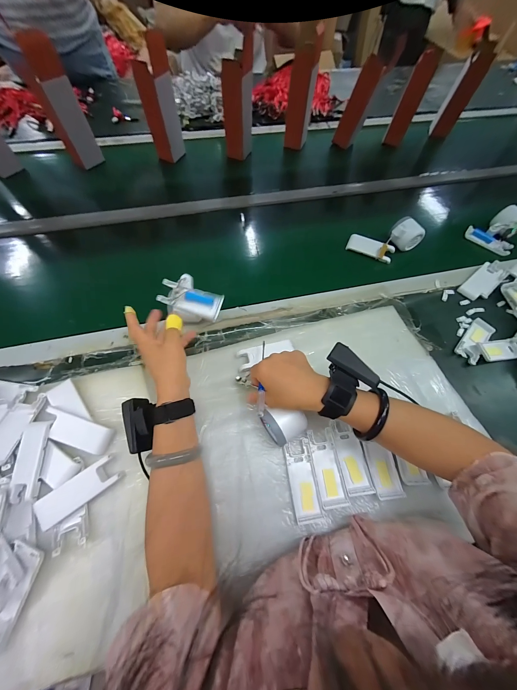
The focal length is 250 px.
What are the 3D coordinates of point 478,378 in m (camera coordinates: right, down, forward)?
(0.403, 0.061, 0.456)

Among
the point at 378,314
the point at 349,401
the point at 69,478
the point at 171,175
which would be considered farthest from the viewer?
the point at 171,175

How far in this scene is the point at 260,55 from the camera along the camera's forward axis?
1.147 meters

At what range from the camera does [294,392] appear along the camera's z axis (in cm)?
32.3

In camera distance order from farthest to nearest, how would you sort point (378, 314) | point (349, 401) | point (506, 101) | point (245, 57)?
point (506, 101), point (245, 57), point (378, 314), point (349, 401)

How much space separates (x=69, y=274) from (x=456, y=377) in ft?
4.507

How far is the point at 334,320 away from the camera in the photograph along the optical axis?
484mm

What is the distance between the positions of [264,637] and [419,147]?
1.282 meters

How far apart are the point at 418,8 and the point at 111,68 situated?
1.618 metres

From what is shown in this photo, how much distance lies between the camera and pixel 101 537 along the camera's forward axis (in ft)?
1.063

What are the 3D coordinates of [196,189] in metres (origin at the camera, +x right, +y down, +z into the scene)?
(-0.196, -0.492, 0.793)

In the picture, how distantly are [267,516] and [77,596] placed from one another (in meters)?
0.240

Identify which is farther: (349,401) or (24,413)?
(24,413)

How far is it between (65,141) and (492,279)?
1.079 m

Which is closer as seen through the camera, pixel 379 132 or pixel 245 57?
pixel 245 57

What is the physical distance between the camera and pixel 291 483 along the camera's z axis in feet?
1.189

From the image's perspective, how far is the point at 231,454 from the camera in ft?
1.271

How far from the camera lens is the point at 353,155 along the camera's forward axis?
85.1 centimetres

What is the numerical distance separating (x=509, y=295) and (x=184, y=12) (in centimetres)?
123.1

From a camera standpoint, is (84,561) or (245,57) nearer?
(84,561)

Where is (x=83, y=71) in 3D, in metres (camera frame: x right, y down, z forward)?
(-0.617, -0.965, 0.881)

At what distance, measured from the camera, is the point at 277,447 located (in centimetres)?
38.7

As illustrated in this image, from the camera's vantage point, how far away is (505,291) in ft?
1.707
